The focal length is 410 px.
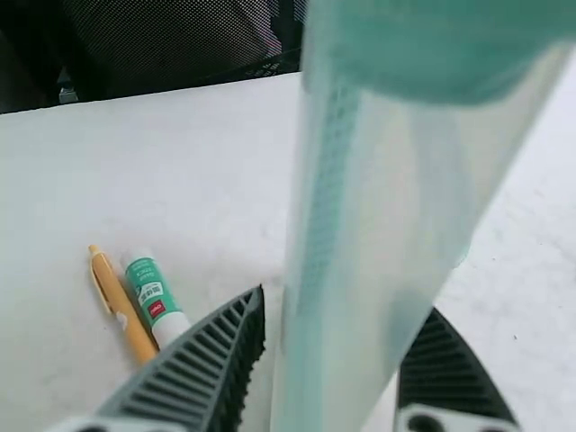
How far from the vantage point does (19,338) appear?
0.253 meters

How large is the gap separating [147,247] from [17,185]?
16.2 centimetres

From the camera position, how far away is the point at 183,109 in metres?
0.423

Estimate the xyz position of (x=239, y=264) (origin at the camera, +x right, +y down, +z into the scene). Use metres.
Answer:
(-0.034, 0.031, 0.279)

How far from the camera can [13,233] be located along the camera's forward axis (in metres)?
0.318

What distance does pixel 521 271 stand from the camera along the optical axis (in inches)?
10.24

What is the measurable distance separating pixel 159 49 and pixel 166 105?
226 mm

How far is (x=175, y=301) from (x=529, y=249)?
0.763 feet

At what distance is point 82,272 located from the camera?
28.5 cm

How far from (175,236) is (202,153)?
0.100m

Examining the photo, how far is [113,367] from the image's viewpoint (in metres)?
0.234

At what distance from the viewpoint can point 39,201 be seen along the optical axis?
1.120 feet

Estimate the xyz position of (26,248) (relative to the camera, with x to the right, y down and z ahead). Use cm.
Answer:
(-19.6, 2.2, 30.5)

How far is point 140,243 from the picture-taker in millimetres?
300

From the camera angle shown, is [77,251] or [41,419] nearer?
[41,419]

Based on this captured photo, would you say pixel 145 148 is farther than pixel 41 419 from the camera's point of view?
Yes

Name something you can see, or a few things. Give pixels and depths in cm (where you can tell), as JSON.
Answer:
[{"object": "white glue stick", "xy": [153, 297], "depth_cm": 24.7}, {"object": "yellow pen", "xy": [112, 301], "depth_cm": 25.5}, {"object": "pouch", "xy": [386, 225]}]
